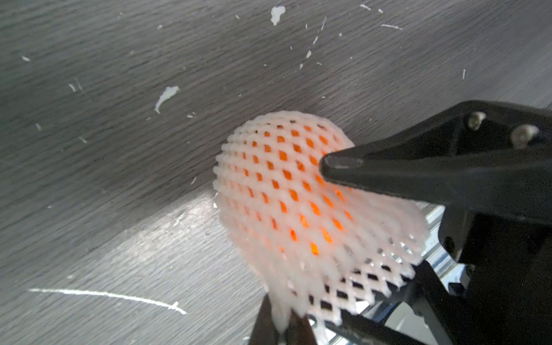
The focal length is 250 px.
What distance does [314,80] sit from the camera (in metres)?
0.158

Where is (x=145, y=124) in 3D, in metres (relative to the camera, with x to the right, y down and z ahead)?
(-0.065, -0.022, 0.124)

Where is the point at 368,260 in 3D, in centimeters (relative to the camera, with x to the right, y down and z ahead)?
(3.3, 3.0, 9.0)

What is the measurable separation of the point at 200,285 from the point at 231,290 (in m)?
0.022

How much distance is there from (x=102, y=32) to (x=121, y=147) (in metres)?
0.048

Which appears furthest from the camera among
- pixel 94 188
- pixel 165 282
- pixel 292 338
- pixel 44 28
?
pixel 165 282

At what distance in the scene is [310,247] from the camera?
0.285ft

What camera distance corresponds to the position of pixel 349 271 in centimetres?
8.6

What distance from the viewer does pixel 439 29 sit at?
19.4 centimetres

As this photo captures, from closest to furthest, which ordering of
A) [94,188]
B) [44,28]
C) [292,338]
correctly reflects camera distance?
[292,338] → [44,28] → [94,188]

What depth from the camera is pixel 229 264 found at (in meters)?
0.163

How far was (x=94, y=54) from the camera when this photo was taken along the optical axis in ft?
0.357

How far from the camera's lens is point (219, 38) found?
129 mm

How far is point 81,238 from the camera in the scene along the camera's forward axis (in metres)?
0.124

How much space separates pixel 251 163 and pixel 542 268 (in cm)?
11.1

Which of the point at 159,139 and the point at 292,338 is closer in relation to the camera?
the point at 292,338

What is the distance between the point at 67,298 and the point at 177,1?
0.487ft

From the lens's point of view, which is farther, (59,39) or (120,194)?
(120,194)

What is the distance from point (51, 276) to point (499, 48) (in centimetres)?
37.4

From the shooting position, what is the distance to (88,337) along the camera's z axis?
13.6 centimetres

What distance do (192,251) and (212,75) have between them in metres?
0.096

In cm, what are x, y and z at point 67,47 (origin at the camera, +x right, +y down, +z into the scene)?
(-8.8, -4.9, 10.5)

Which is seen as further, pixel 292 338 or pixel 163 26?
pixel 163 26
